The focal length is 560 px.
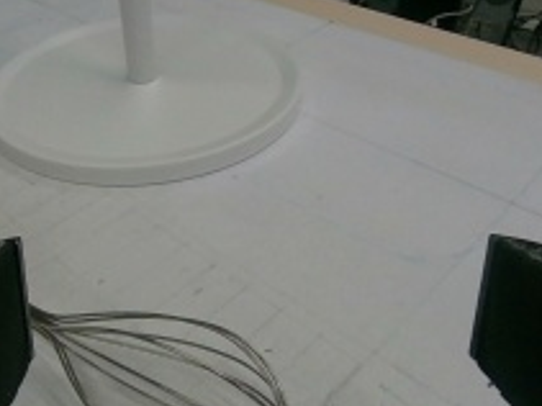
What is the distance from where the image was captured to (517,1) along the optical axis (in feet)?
5.340

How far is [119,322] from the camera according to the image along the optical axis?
223 mm

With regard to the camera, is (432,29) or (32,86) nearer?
(32,86)

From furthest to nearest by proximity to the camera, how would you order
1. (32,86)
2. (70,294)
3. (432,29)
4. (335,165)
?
1. (432,29)
2. (32,86)
3. (335,165)
4. (70,294)

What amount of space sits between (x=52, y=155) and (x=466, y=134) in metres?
0.235

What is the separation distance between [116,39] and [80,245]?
0.706 ft

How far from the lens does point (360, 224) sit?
10.93 inches

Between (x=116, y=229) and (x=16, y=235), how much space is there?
50mm

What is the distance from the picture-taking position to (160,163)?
0.958 feet

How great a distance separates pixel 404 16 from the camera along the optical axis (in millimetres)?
1669

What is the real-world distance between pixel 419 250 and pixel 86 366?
156mm

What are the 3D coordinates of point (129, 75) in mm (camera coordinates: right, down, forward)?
(-93, -83, 364)

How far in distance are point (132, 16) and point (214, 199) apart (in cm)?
13.2

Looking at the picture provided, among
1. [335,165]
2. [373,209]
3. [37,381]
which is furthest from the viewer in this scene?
[335,165]

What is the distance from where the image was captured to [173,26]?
1.420ft

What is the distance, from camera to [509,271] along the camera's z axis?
0.094 metres

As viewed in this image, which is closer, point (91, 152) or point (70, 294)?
point (70, 294)

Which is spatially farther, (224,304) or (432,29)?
(432,29)

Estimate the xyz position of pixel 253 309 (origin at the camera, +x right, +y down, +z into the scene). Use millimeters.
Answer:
(-8, 45, 233)

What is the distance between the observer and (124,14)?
1.106 ft

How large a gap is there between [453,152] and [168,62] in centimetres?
19.3

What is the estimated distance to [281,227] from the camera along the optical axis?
274 mm

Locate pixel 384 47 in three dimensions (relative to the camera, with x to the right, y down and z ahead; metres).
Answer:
(0.081, -0.114, 0.435)
